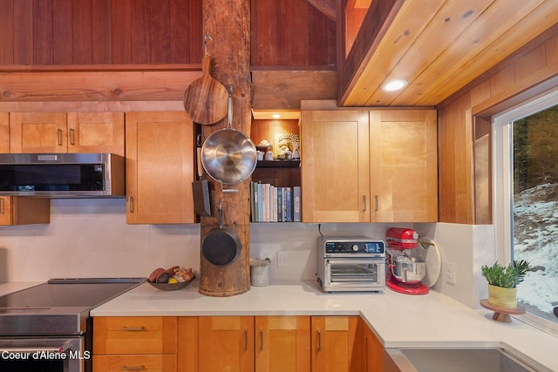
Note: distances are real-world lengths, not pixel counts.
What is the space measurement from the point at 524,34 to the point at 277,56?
1.39 m

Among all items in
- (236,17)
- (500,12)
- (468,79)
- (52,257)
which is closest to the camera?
(500,12)

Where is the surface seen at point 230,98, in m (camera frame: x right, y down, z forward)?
(-0.30, -0.54, 1.72)

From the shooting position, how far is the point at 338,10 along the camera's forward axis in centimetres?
190

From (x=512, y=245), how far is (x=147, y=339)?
195 centimetres

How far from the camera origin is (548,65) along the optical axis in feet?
3.46

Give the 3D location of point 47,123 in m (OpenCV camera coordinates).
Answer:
(-1.48, -0.40, 1.79)

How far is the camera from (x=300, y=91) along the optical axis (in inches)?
76.5

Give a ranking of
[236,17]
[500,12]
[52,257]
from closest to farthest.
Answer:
1. [500,12]
2. [236,17]
3. [52,257]

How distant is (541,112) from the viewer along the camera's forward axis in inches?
49.8

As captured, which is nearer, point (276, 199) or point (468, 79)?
point (468, 79)

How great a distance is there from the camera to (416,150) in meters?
1.78

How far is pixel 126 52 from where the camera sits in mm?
2027

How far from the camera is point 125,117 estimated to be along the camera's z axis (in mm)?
1824

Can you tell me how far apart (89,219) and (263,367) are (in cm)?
163

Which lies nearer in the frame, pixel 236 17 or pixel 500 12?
pixel 500 12

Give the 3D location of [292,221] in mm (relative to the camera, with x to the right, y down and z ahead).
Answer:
(91, 240, 1885)

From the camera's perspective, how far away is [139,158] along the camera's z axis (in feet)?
5.98

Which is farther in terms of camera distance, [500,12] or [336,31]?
[336,31]

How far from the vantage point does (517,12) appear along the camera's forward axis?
3.03 ft

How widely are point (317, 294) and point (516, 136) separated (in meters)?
1.36

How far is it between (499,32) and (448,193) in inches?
36.0

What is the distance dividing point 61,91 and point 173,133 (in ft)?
2.99
